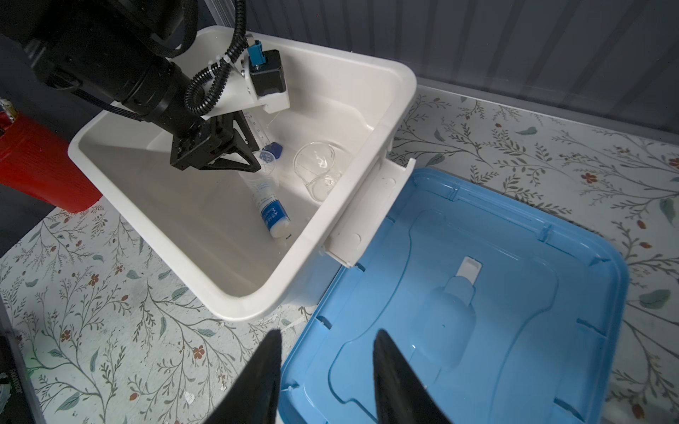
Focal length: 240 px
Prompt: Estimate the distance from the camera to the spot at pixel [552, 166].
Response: 316 millimetres

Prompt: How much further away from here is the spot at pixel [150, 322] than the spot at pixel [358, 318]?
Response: 61 millimetres

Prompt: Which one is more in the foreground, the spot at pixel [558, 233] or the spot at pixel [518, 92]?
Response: The spot at pixel [558, 233]

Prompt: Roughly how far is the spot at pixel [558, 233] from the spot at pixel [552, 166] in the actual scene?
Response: 98 millimetres

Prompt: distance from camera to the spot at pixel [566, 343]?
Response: 231 millimetres

